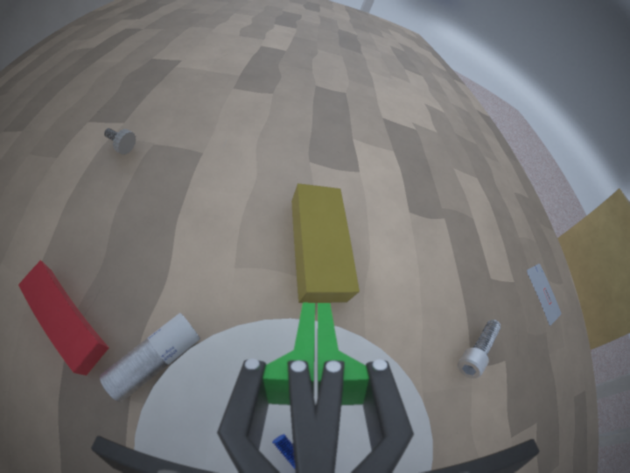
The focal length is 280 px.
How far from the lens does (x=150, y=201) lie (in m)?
0.204

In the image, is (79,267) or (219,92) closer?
(79,267)

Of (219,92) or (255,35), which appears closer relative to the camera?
(219,92)

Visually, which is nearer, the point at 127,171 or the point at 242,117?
the point at 127,171

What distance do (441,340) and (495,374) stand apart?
0.080 m

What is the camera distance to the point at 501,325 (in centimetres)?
24.1

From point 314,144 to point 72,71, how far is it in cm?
42.5

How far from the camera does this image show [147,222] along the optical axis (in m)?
0.194

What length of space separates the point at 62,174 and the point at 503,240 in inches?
20.53

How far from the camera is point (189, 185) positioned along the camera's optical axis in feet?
0.734

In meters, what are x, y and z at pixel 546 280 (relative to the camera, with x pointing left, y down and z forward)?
(-0.341, 0.065, 0.307)

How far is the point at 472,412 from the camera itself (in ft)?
0.596

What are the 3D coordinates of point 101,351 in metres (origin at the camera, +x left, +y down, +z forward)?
(0.137, 0.074, 0.131)

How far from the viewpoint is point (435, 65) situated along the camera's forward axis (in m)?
0.702

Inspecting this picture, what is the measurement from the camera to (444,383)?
0.630ft

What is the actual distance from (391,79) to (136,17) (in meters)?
0.617

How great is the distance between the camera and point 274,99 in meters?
0.327
